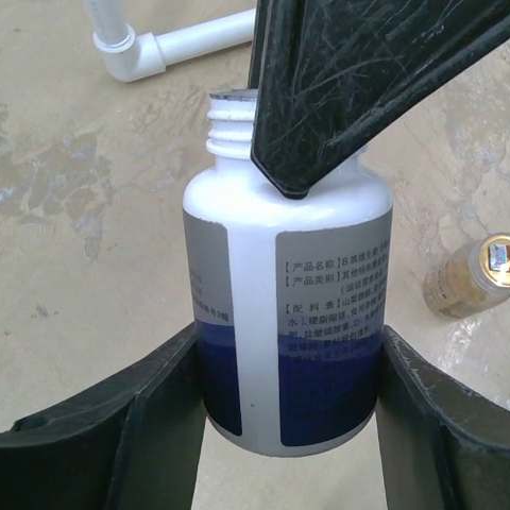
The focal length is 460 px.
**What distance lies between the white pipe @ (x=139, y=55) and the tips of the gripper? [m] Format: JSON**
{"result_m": 0.349}

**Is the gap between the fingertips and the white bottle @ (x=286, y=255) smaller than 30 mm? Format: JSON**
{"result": false}

